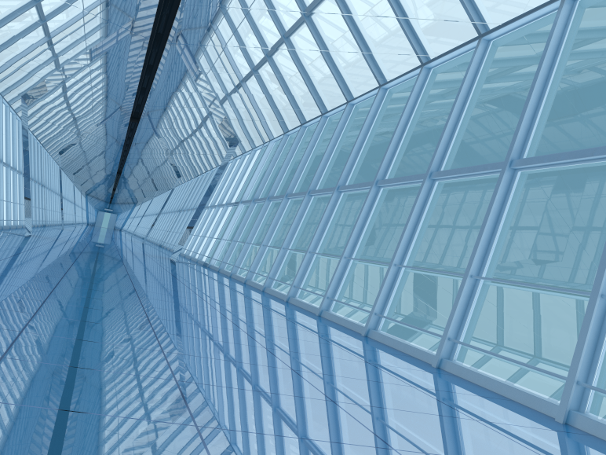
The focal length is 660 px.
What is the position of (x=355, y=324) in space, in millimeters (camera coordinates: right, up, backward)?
(721, -1260, -9823)

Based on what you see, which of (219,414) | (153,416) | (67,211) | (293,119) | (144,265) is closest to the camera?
(153,416)

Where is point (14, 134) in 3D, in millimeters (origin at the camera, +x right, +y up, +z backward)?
(-9369, 2926, -21455)

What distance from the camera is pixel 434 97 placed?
1468 inches

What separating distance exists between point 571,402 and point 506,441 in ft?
4.29

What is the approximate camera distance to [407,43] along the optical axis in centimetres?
1019

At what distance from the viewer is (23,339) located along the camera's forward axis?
15.7 ft

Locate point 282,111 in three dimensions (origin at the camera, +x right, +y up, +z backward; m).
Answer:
(-0.53, 2.89, -16.90)

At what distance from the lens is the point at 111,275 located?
1177 cm

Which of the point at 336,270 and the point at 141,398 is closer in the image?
the point at 141,398

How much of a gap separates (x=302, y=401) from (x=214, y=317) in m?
3.94

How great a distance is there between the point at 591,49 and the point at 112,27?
42911mm

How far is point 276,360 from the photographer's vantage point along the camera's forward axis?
5927 millimetres

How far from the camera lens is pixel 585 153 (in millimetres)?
6477

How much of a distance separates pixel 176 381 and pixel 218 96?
1079cm

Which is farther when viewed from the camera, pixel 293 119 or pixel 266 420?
pixel 293 119

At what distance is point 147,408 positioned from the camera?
3628 millimetres

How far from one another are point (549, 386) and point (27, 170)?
31.3m

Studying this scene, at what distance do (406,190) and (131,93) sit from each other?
21.0 m

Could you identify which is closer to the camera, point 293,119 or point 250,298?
point 250,298

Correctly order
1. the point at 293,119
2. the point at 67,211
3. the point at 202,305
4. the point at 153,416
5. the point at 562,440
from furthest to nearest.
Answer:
the point at 67,211
the point at 293,119
the point at 202,305
the point at 562,440
the point at 153,416

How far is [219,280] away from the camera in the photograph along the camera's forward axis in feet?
52.6

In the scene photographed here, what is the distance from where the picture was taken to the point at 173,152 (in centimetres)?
2699
